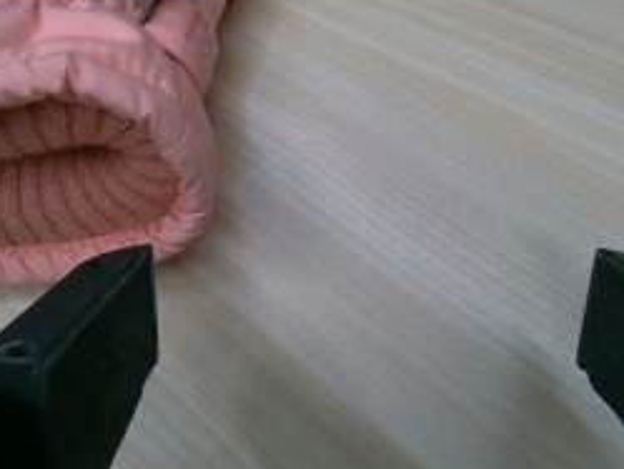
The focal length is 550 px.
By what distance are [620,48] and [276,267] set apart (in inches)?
4.40

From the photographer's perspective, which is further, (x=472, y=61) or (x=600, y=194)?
(x=472, y=61)

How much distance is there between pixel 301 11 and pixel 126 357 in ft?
0.41

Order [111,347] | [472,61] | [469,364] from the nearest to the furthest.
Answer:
[111,347] → [469,364] → [472,61]

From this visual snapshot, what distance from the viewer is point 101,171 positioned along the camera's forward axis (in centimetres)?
13.1

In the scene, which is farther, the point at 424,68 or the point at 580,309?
the point at 424,68

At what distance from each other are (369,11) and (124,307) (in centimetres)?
12.2

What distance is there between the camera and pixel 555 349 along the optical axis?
0.379 ft

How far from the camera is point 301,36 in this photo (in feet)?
0.53

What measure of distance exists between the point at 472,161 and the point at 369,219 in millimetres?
31

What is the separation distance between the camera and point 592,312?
0.300ft

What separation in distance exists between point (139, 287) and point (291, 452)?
5.0 cm

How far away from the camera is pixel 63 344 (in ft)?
0.21

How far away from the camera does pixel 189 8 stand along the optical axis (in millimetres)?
135

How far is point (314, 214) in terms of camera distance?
0.14 meters

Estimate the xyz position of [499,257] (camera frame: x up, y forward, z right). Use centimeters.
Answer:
(-0.5, 12.6, 4.4)

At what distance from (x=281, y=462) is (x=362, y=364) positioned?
26mm

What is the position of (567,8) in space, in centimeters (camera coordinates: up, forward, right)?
(6.5, 15.6, 7.4)

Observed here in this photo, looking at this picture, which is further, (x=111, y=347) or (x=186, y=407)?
(x=186, y=407)

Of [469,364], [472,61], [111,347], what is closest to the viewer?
[111,347]

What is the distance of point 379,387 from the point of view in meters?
0.12

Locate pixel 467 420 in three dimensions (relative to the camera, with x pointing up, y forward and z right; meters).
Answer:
(-0.038, 0.111, 0.032)

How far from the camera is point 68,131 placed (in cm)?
12.2
